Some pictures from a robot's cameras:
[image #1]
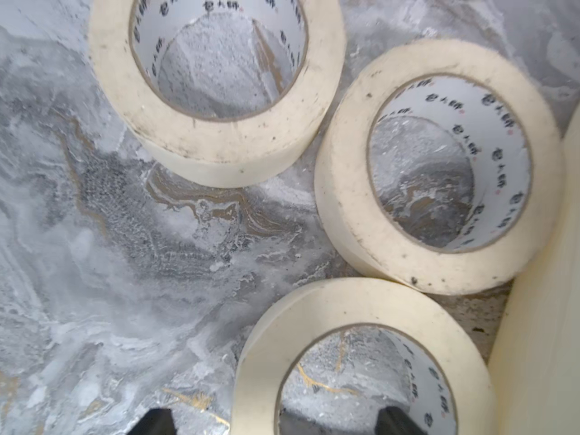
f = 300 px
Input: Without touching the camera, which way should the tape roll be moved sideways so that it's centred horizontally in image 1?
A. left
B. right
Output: A.
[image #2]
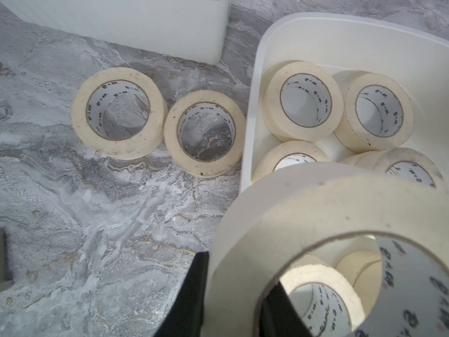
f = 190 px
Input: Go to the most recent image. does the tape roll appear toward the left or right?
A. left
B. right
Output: A.
